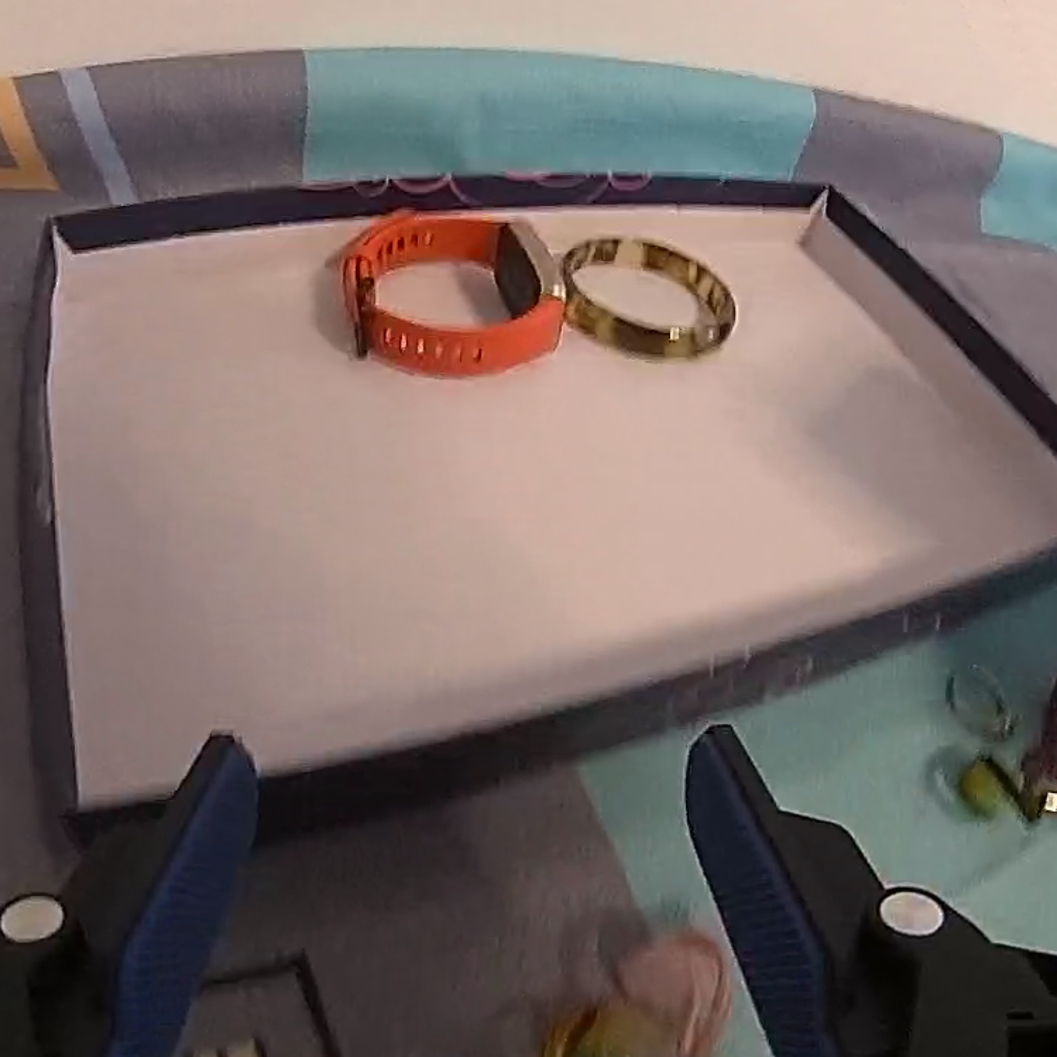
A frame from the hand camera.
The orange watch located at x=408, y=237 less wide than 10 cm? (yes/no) Yes
